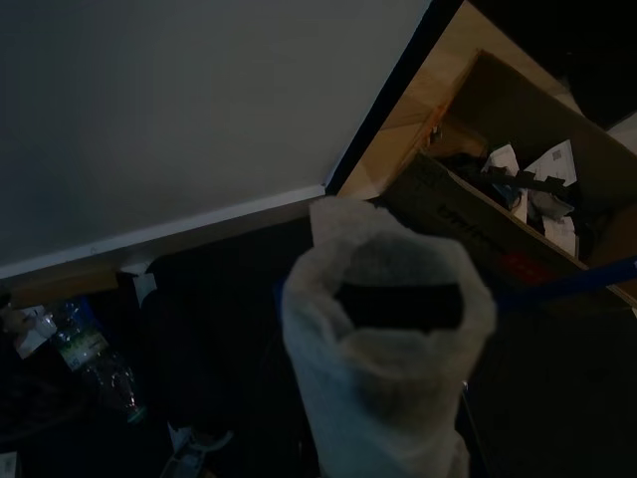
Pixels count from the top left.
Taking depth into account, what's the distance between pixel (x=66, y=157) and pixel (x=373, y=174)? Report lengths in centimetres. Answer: 54.3
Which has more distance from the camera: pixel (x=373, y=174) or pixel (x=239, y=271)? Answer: pixel (x=373, y=174)
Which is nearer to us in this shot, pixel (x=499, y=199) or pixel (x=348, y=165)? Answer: pixel (x=348, y=165)
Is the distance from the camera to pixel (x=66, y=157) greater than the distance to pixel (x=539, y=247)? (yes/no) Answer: No
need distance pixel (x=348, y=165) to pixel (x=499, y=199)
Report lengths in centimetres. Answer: 34.8
